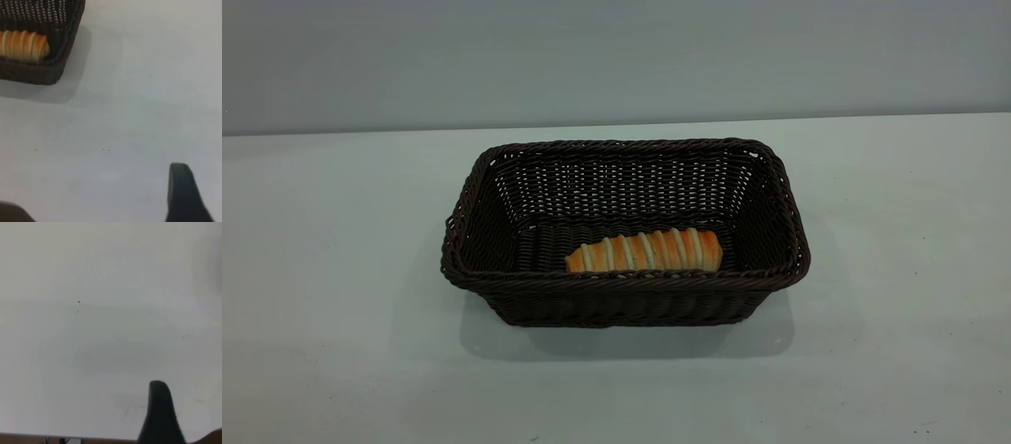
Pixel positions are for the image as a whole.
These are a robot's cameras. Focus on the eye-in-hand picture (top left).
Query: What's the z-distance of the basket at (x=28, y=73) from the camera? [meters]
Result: Looks like 0.475 meters.
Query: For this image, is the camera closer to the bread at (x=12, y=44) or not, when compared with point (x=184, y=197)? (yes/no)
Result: no
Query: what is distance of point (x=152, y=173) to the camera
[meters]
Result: About 0.440 meters from the camera.
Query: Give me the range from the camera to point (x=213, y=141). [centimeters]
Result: Its depth is about 46.8 centimeters.
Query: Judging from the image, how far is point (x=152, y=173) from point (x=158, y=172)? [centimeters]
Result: 1.0 centimeters
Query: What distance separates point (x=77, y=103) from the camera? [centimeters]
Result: 50.8 centimeters from the camera.
